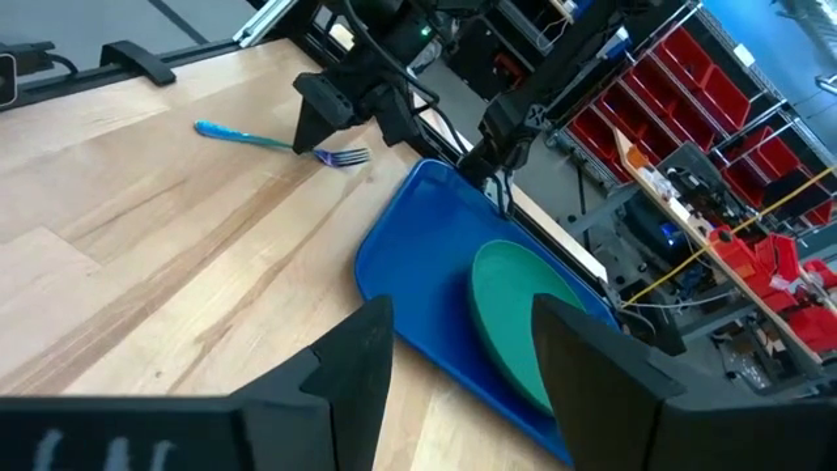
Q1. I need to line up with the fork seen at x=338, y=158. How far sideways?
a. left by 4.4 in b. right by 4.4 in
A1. a. left by 4.4 in

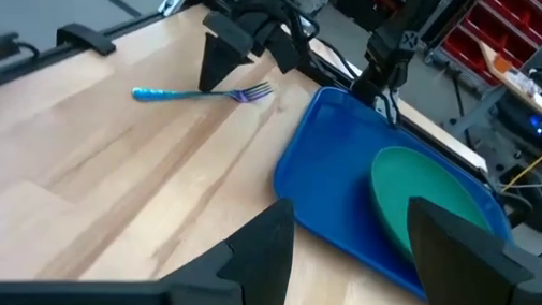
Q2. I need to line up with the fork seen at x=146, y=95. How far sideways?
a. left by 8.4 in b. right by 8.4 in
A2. a. left by 8.4 in

